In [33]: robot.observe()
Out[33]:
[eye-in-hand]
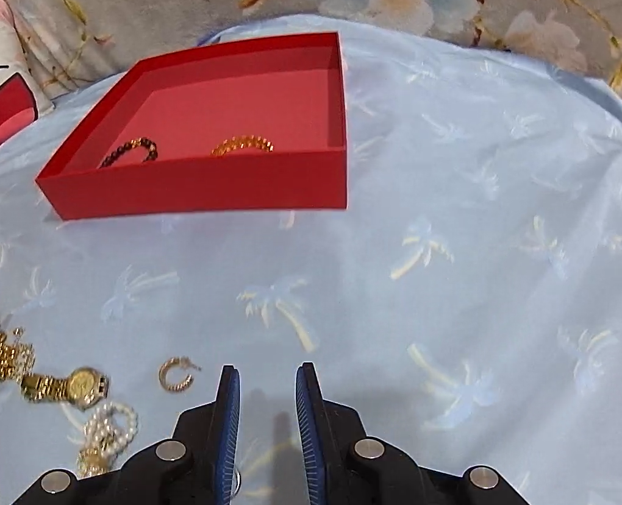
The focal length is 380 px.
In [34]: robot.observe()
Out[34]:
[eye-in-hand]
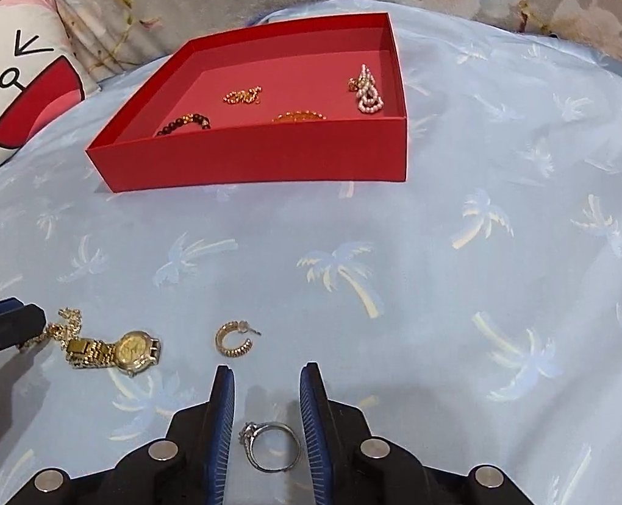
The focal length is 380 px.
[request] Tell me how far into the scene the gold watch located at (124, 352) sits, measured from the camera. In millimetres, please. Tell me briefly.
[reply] Around 165 millimeters.
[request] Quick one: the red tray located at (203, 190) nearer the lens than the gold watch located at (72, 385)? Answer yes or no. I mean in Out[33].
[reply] No
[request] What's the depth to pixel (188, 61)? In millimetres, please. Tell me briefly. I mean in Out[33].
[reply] The depth is 399 millimeters.
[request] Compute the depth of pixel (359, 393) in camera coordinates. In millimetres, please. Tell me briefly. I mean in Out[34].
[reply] Roughly 145 millimeters.
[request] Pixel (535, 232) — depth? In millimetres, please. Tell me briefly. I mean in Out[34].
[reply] It's about 199 millimeters away.
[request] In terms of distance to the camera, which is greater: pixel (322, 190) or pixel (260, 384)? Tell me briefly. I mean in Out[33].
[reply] Farther: pixel (322, 190)
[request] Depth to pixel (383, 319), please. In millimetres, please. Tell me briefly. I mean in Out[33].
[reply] I'd estimate 189 millimeters.
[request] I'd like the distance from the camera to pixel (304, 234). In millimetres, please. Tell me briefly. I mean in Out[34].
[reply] Maybe 220 millimeters.
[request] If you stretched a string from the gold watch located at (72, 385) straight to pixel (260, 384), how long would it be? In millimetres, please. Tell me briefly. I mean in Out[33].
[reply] Just about 99 millimeters.
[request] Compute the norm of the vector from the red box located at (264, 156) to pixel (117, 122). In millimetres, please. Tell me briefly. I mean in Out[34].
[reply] Approximately 158 millimeters.
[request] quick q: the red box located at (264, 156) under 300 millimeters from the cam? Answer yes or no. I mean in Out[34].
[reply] Yes
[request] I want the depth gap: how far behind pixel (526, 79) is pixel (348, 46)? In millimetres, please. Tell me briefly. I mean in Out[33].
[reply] The gap is 62 millimeters.
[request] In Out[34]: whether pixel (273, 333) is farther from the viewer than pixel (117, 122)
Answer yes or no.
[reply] No
